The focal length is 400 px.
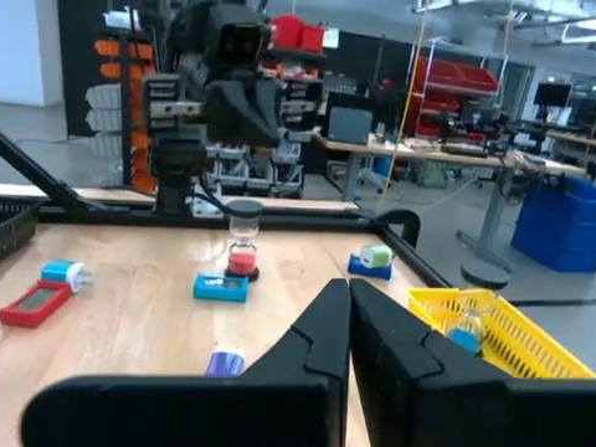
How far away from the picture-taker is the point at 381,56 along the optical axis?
4.21 meters

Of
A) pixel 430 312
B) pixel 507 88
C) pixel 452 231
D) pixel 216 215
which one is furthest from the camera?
pixel 507 88

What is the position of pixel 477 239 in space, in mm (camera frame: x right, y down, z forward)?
(1382, 120, 3056)

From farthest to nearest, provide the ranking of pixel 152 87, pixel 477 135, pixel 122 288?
pixel 477 135 > pixel 122 288 > pixel 152 87

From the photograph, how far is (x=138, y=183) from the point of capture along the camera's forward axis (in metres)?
2.50

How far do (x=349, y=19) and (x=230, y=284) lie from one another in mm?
4328

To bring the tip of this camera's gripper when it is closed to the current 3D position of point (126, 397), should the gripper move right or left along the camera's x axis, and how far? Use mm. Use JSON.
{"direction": "left", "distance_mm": 28}

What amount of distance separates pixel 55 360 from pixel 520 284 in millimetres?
2661

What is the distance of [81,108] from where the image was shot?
3.77 m

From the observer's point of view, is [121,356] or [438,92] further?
[438,92]

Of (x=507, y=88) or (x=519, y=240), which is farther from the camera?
(x=507, y=88)

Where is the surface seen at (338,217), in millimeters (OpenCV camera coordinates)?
(77, -11, 766)

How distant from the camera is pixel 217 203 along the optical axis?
2.294 feet

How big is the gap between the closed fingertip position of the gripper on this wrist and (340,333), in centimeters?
3.7

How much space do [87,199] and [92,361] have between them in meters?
0.38

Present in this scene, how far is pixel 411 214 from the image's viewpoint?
0.75 m

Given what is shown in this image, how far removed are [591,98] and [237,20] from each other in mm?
5627

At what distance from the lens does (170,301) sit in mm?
466

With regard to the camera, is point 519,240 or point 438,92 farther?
point 438,92

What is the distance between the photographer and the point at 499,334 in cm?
42.3

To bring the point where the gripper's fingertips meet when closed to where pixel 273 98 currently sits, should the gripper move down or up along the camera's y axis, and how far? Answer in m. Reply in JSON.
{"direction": "up", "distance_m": 0.138}

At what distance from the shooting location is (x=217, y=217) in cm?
68.0

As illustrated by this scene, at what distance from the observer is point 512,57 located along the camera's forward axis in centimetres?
452.0

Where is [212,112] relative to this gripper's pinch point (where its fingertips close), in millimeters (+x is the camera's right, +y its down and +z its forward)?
(-91, -121, 262)

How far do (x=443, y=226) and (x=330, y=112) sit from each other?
1.68 metres

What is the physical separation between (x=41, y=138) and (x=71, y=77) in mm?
616

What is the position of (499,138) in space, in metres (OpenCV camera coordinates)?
(1.444, -0.608, 2.830)
